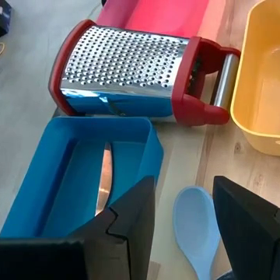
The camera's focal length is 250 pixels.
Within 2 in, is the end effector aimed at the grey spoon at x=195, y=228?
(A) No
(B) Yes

A

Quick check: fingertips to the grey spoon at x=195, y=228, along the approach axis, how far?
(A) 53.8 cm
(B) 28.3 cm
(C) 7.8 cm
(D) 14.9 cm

D

